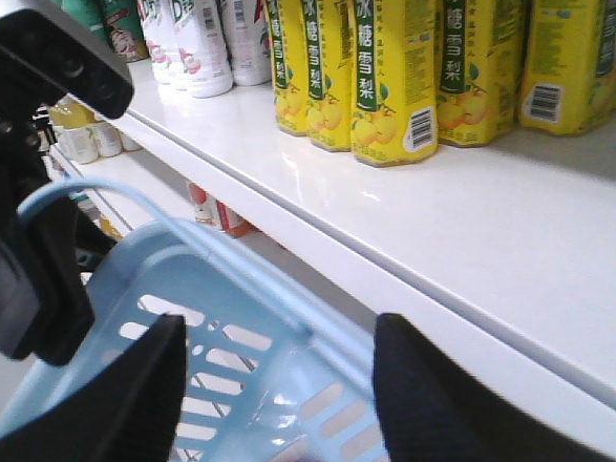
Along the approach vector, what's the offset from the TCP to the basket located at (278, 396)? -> 20.3 centimetres.
